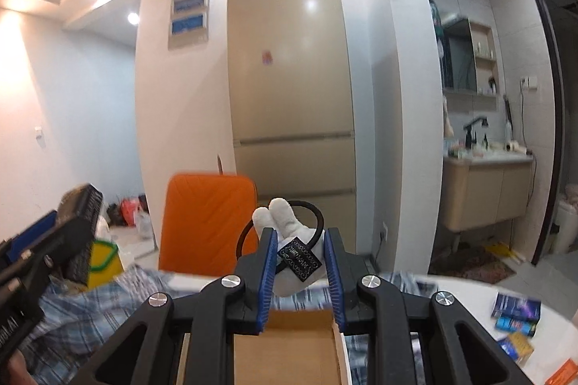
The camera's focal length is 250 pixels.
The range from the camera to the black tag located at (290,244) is 11.9 cm.
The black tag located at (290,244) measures 1.3 cm across.
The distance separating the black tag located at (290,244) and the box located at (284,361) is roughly 25.8 cm.
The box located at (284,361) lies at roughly 25.5 cm from the camera.
